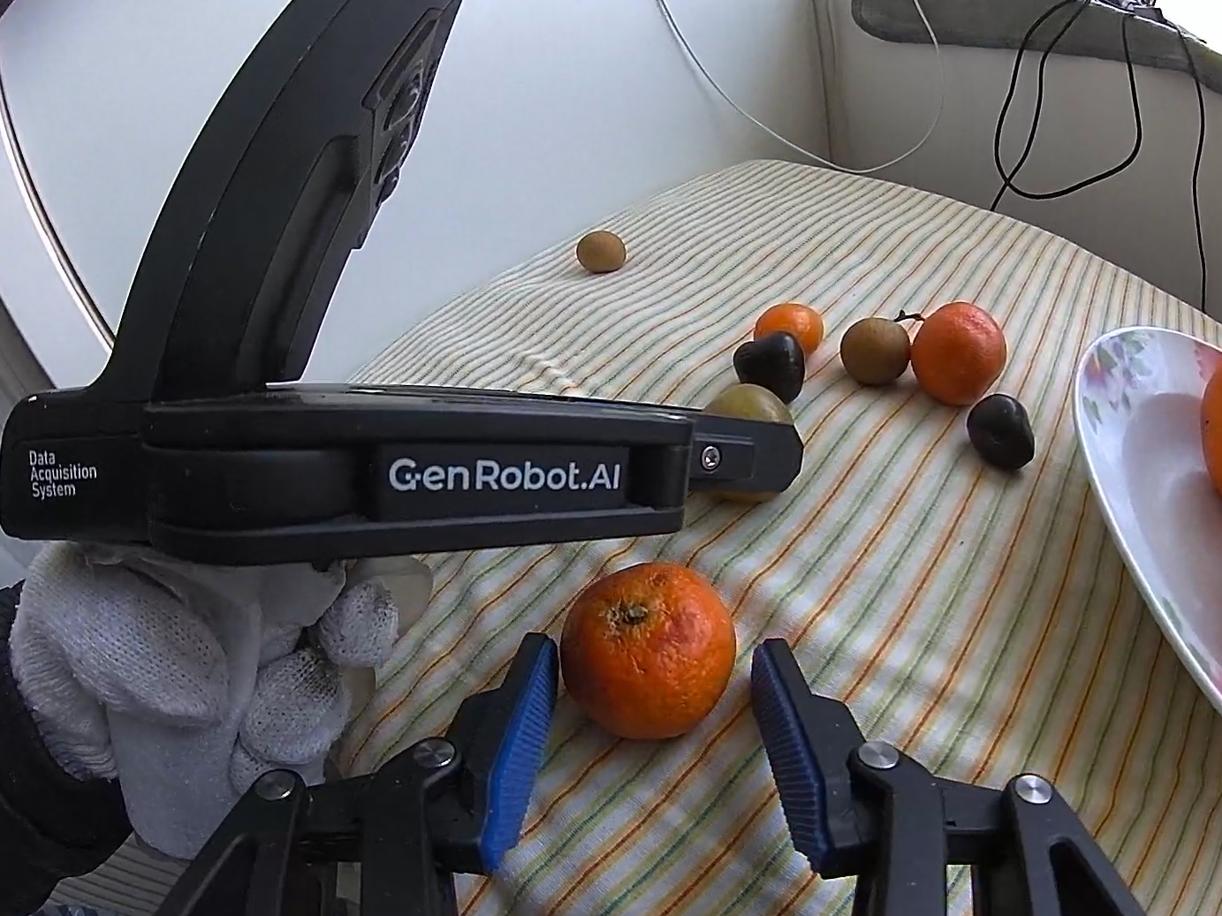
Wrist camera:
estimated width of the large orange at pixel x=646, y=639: 37 mm.
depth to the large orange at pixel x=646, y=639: 105 mm.
